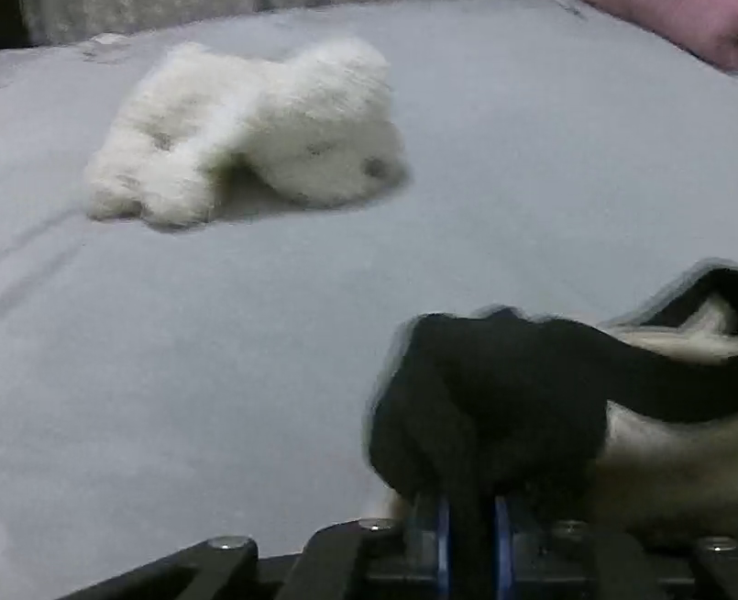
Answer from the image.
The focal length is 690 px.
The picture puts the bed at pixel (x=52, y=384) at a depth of 14.0 inches.
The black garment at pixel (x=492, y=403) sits 5.2 inches from the camera.
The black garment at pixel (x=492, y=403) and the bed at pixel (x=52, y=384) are 11.9 inches apart.
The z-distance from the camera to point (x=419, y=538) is 4.1 inches.
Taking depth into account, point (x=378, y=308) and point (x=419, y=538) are 11.4 inches apart.
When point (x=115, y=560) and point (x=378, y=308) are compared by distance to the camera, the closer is point (x=115, y=560).
